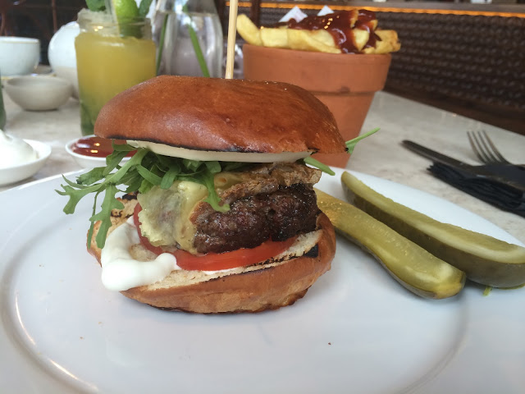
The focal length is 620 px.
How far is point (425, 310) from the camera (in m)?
0.298
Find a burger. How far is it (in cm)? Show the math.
Pixel: (210, 194)
Opposite edges: (65, 211), (345, 149)
Size in the image = sqrt((345 - 65)**2 + (211 - 149)**2) = 287 px
Real size ~ 13.1 cm
Depth = focal length * real size / size in the image = 620 * 13.1 / 287 = 28.3 cm
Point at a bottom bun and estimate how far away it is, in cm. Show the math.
Pixel: (244, 281)
Opposite edges: (123, 294), (330, 264)
Size in the image = sqrt((330 - 123)**2 + (294 - 264)**2) = 209 px
Real size ~ 9.5 cm
Depth = focal length * real size / size in the image = 620 * 9.5 / 209 = 28.2 cm
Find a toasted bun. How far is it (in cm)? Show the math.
Pixel: (222, 117)
Opposite edges: (102, 110), (335, 125)
Size in the image = sqrt((335 - 102)**2 + (125 - 110)**2) = 233 px
Real size ~ 10.1 cm
Depth = focal length * real size / size in the image = 620 * 10.1 / 233 = 26.9 cm
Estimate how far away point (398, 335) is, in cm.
28.0
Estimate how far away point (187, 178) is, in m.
0.277
